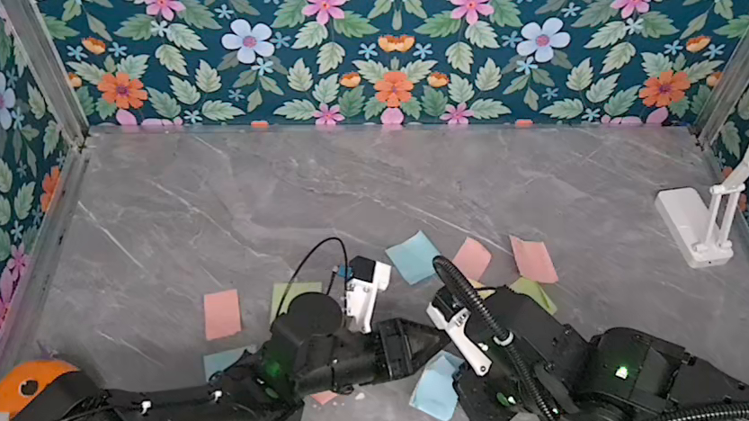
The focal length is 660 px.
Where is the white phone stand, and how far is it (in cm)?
(696, 223), 106.2 cm
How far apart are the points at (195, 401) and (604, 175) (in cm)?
85.6
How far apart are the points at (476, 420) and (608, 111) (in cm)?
78.4
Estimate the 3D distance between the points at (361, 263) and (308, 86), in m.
0.502
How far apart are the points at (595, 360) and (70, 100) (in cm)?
101.9
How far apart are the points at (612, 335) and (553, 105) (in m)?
0.751
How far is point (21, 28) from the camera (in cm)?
106.4
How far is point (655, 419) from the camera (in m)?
0.486
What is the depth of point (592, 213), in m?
1.122
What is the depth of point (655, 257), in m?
1.050
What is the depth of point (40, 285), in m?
1.053
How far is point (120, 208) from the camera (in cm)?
111.6
